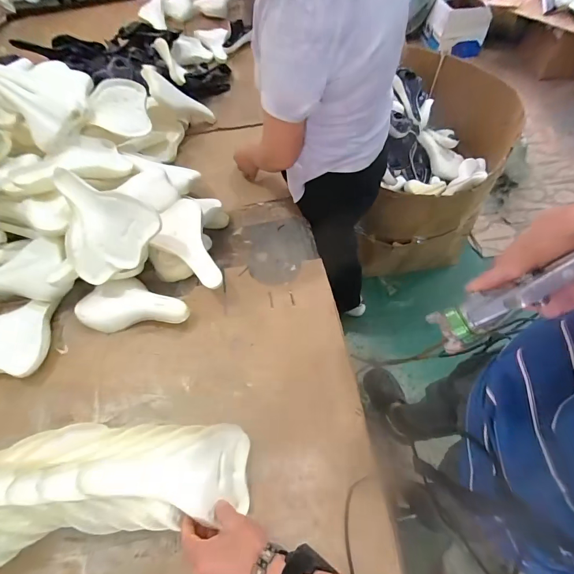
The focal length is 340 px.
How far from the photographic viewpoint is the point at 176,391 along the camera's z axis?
63.7cm

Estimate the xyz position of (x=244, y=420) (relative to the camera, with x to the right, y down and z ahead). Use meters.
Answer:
(-0.075, 0.237, 0.603)

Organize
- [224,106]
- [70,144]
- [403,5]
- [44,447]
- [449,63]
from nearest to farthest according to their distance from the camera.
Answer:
1. [44,447]
2. [403,5]
3. [70,144]
4. [224,106]
5. [449,63]

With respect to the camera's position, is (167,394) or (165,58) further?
(165,58)

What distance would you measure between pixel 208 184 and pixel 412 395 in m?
1.10

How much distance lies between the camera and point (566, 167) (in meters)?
2.09

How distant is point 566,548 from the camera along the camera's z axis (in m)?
0.32

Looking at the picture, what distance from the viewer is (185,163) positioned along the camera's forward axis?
1087 millimetres

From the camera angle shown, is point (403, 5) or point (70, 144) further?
point (70, 144)

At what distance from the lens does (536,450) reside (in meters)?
0.34

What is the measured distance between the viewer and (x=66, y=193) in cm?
68.6

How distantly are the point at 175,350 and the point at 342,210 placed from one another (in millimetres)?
726

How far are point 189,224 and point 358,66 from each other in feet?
1.49

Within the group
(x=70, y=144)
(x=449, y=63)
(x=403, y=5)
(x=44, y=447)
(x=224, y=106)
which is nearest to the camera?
(x=44, y=447)

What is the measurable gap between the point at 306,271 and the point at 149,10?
1613mm

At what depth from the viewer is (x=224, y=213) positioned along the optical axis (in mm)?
907

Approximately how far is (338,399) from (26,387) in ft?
1.97

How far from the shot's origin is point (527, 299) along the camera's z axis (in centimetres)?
21.7

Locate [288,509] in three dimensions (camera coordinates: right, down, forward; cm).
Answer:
(0.2, 35.8, 54.6)

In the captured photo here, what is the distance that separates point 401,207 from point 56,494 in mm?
1106

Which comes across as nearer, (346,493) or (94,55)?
(346,493)

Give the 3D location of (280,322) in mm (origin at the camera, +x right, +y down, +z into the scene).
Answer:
(-14, 75, 718)

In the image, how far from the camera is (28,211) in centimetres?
77.6
